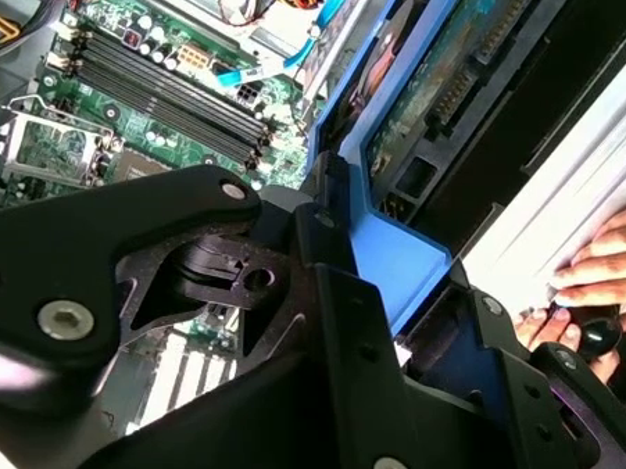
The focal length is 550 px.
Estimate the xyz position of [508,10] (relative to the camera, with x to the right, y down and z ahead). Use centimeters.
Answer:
(4.2, -4.8, 11.6)

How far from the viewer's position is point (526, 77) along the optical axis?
0.12 metres

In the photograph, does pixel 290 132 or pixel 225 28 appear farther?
pixel 290 132

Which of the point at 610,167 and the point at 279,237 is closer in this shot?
the point at 279,237

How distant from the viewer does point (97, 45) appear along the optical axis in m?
0.37

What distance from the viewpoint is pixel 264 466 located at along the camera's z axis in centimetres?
6.7

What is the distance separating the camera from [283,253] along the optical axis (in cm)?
11.3

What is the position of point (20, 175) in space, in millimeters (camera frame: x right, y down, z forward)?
(-218, -44, 418)

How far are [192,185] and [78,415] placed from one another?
1.92 inches

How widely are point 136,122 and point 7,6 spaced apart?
0.11m

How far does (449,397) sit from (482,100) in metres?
0.07

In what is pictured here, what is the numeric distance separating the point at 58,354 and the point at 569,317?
0.47 meters

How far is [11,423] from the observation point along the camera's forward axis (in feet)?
0.21

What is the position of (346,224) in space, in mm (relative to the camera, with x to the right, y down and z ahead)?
(8, -2, 132)

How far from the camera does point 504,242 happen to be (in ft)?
1.53

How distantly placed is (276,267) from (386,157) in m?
0.05

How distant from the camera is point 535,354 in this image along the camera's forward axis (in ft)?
0.40

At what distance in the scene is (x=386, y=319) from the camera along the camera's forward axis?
0.302 ft

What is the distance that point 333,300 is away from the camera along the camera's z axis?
90 mm

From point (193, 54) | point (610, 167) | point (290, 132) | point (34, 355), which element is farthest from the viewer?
point (610, 167)

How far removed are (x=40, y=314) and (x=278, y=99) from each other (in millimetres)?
337

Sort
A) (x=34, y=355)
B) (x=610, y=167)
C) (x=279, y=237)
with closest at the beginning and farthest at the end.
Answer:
(x=34, y=355) < (x=279, y=237) < (x=610, y=167)

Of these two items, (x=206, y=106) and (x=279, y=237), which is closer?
(x=279, y=237)
